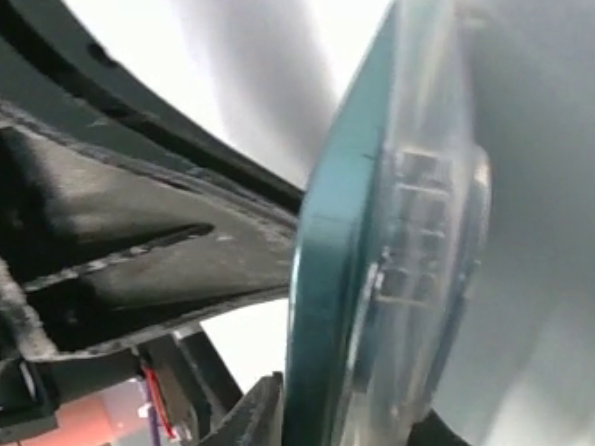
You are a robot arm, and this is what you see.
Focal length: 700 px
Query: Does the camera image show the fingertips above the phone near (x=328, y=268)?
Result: no
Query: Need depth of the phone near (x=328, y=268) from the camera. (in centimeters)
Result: 9.5 cm
